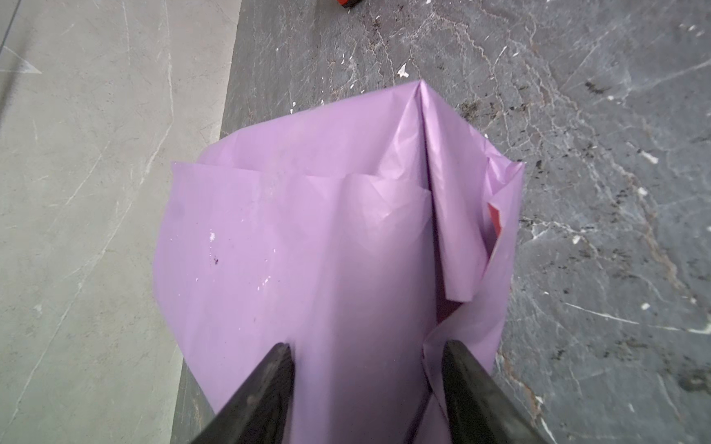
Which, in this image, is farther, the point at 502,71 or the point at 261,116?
the point at 261,116

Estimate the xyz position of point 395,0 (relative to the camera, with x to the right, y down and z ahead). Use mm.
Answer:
(31, -158, 199)

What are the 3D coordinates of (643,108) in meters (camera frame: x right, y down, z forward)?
(0.107, -0.039, 0.095)

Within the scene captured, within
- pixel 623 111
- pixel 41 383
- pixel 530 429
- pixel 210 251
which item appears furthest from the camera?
pixel 41 383

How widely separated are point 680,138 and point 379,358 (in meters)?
0.12

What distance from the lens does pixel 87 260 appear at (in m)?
0.36

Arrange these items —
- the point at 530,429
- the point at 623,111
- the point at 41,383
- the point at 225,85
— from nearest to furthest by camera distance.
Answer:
the point at 530,429, the point at 623,111, the point at 41,383, the point at 225,85

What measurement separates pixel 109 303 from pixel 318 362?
416 mm

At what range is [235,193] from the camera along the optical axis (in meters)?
0.15

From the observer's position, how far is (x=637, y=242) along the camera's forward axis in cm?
9.2

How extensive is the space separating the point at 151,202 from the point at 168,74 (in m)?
0.19

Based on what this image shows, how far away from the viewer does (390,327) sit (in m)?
0.08

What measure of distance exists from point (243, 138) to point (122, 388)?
39.2 centimetres

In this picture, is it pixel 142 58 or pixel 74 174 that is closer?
pixel 74 174

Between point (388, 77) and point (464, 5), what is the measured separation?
61mm

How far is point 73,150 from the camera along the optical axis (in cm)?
35.6

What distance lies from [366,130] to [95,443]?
0.48 metres

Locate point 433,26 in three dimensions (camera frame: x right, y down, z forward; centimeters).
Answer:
(5.1, -11.8, 16.9)

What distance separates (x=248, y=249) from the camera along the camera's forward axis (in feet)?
0.43

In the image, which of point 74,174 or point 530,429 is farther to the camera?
point 74,174

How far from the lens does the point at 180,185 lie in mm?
200

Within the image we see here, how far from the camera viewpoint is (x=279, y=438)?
89 millimetres

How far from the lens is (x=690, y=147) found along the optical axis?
0.09 metres
